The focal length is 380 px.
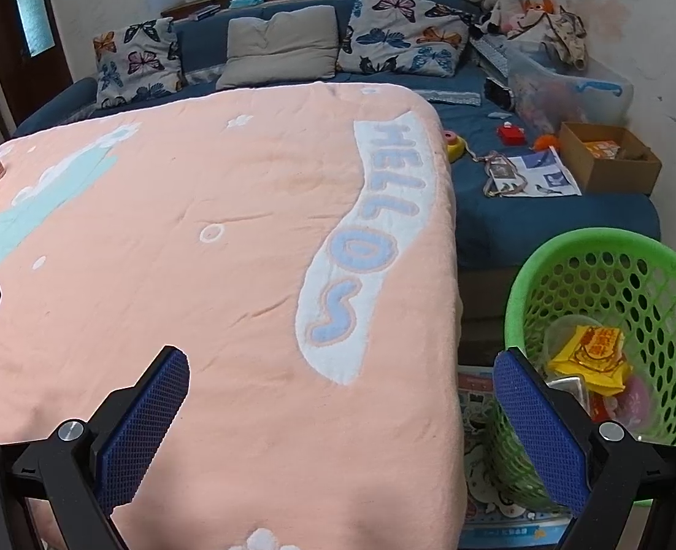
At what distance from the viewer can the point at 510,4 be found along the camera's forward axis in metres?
1.266

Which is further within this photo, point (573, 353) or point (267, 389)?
point (573, 353)

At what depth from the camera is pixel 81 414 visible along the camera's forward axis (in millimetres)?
217

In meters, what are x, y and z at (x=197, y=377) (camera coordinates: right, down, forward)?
(-0.095, 0.071, 0.239)

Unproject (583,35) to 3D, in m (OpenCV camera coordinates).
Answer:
(0.880, -0.830, 0.929)

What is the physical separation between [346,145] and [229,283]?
0.240 meters

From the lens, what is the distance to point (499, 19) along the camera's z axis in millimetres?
1319

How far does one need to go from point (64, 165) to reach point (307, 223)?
0.518 metres

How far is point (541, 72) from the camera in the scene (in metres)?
0.833

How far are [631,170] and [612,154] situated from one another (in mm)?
115

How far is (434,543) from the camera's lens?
158 mm

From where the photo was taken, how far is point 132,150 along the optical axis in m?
0.511

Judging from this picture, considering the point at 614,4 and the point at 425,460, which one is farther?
the point at 614,4

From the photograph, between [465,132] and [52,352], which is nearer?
[52,352]

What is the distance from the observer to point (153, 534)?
0.536ft

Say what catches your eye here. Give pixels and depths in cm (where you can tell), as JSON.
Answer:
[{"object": "clear storage bin", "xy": [571, 93]}, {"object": "cardboard box", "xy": [611, 158]}, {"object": "yellow wrapper", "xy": [592, 348], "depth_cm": 30.8}, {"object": "blue sofa", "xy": [553, 210], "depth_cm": 77.9}]

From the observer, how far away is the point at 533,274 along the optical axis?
0.277 meters

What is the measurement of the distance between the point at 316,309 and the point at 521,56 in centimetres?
112.2
